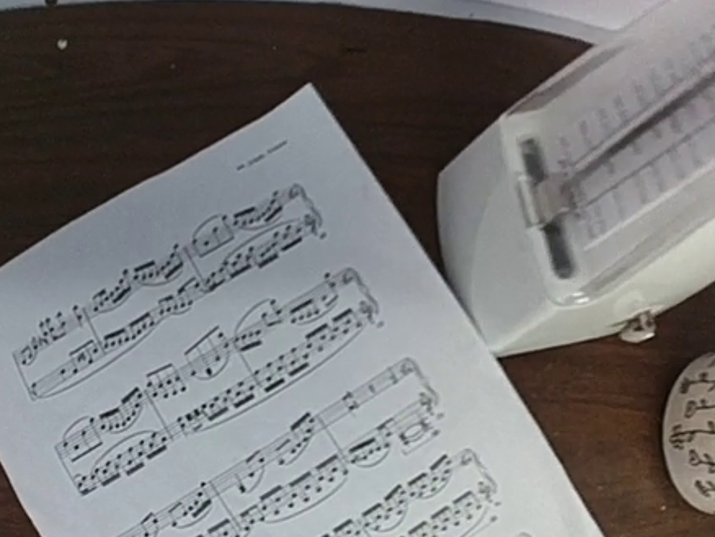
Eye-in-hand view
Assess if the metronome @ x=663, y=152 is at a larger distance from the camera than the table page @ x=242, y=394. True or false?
false
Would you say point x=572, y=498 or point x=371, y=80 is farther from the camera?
point x=371, y=80
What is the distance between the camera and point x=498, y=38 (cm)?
29.4 cm
